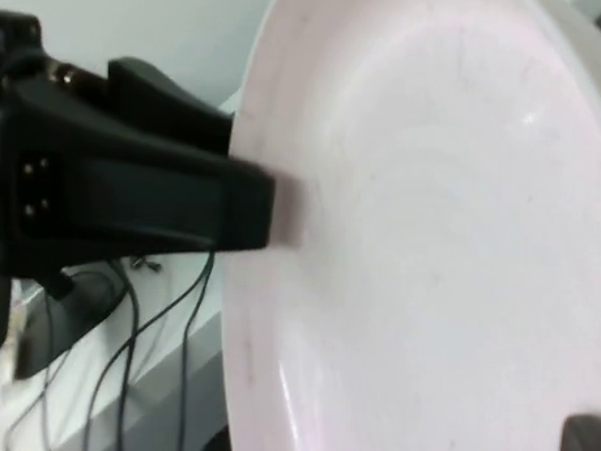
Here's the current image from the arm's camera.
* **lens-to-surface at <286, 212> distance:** 255 mm
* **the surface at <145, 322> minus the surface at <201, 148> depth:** 585 mm
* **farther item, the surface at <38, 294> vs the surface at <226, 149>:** The surface at <38, 294>
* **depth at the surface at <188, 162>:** 221 mm
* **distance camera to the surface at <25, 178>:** 225 mm
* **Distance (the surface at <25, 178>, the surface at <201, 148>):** 61 mm
